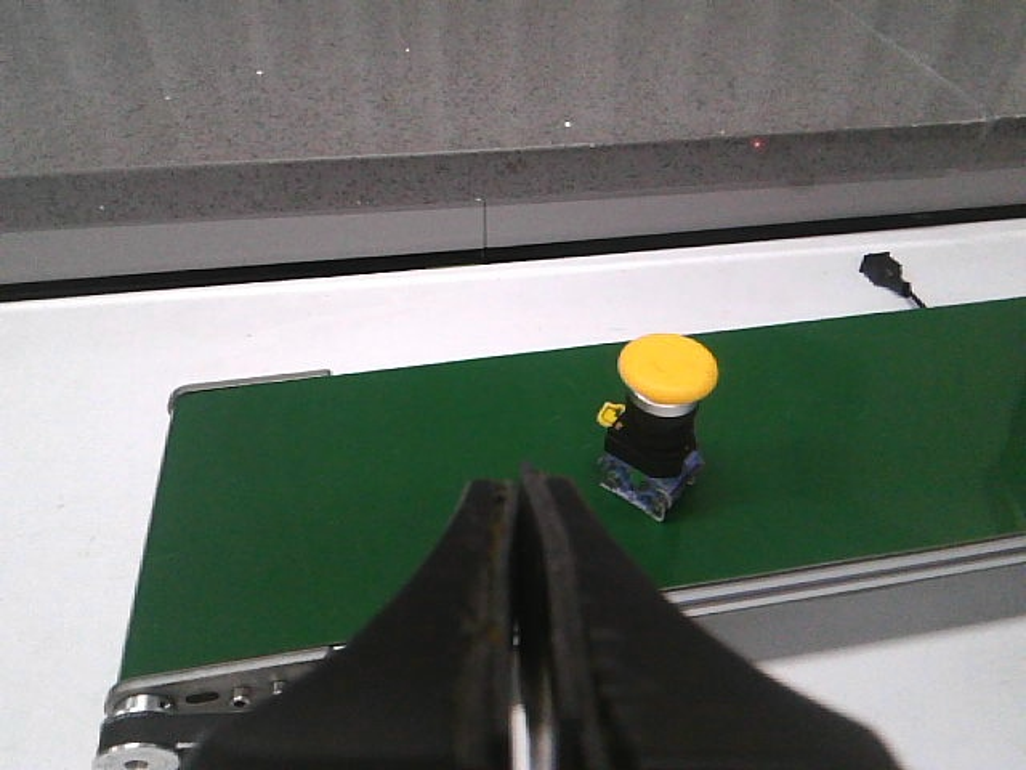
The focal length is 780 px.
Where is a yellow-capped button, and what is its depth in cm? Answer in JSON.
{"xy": [667, 368], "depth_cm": 30.0}
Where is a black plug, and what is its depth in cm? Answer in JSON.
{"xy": [882, 268], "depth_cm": 58.0}
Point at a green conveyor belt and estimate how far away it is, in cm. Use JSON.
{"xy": [860, 437], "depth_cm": 37.7}
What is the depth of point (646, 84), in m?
0.619
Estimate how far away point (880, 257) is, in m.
0.585
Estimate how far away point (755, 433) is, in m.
0.378
